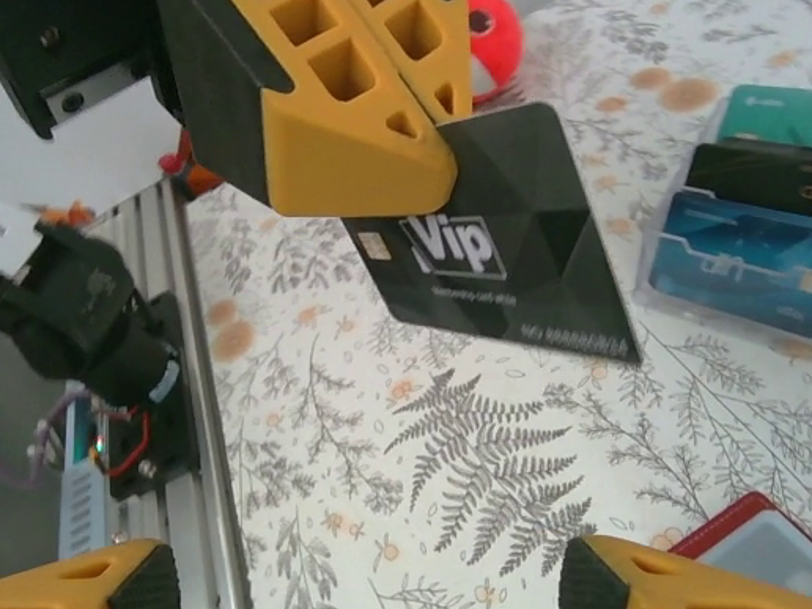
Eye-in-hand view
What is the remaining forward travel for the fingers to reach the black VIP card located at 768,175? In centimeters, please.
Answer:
27.1 cm
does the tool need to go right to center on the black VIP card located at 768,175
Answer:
Yes
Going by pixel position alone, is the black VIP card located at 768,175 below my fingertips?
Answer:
No
